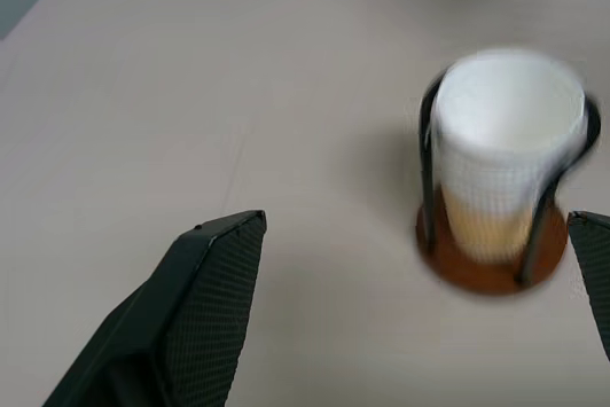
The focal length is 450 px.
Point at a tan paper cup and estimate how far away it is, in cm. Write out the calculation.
Pixel: (508, 111)
Edges: (438, 157), (569, 153)
Size in pixels = √((569 - 438)² + (157 - 153)²) = 131 px
Actual size ≈ 6.7 cm
Distance from the camera = focal length · actual size / size in pixels = 450 · 6.7 / 131 = 23.0 cm
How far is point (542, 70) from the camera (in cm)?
24.1
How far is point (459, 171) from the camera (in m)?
0.25
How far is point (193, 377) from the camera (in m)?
0.07
